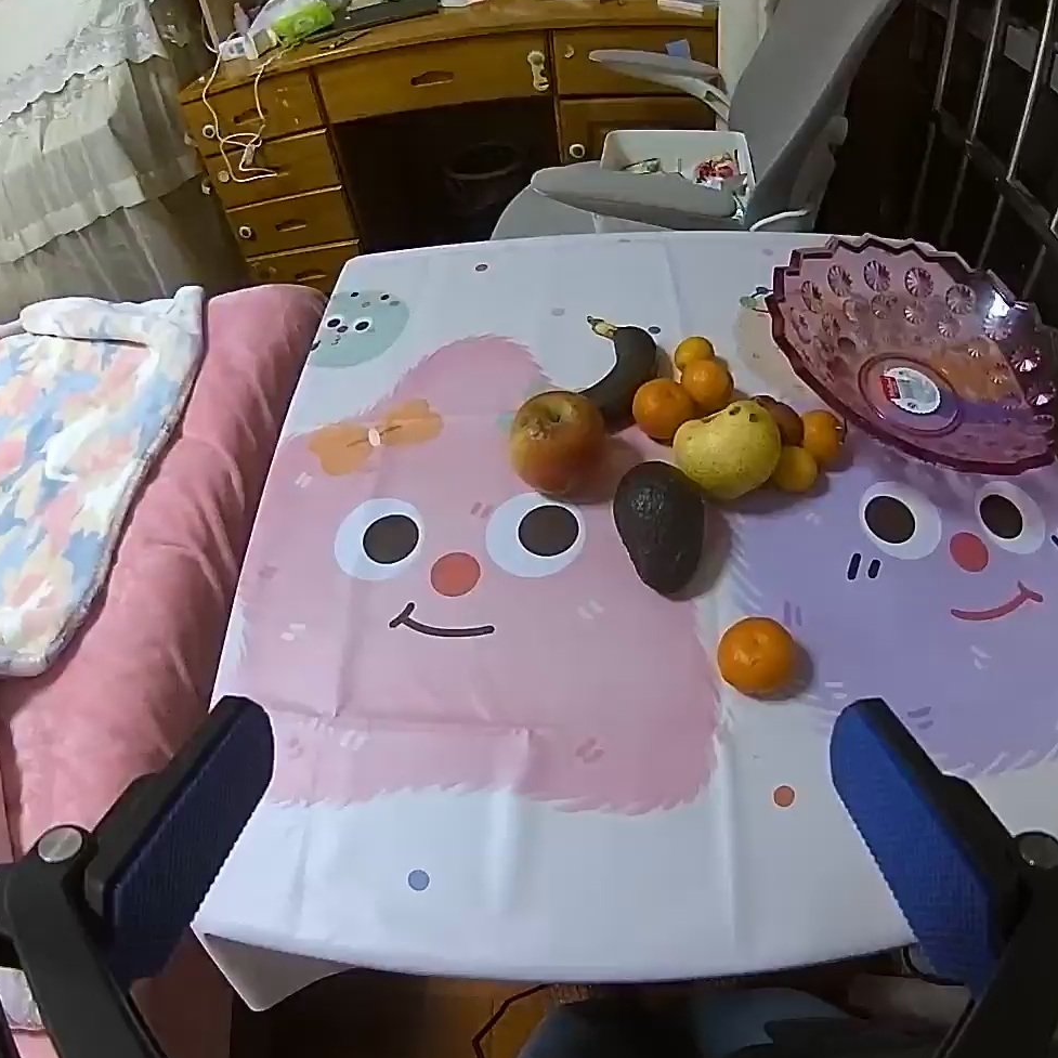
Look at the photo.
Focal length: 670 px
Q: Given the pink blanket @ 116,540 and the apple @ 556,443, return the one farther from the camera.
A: the pink blanket
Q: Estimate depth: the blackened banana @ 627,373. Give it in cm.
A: 49.9 cm
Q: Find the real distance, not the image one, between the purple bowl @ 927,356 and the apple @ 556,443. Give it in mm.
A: 361 mm
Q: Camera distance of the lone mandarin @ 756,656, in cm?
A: 35.9 cm
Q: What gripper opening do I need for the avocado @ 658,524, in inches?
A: 2.2 in
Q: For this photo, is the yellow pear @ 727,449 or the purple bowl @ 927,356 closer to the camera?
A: the yellow pear
